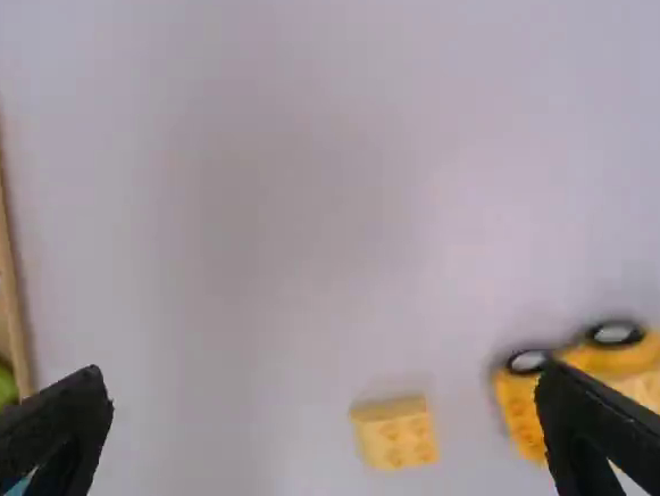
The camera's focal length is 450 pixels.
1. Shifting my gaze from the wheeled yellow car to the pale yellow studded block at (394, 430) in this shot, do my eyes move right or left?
left
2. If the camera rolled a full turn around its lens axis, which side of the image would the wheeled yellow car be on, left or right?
right
